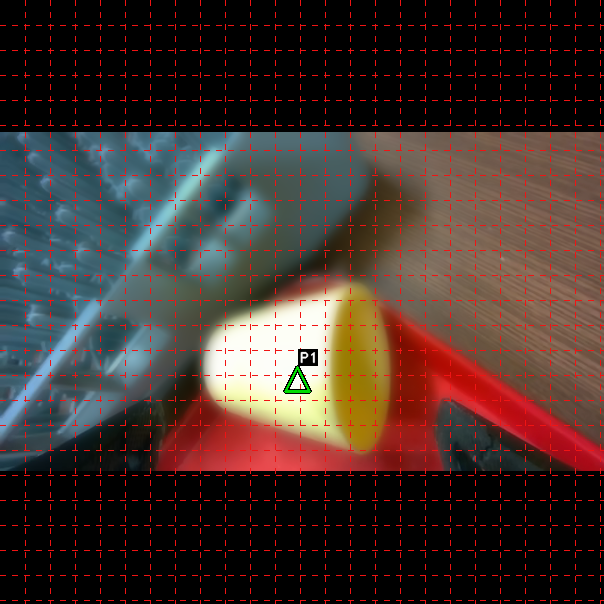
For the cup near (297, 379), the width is 6.8 cm.
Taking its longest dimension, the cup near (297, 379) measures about 9.7 cm.
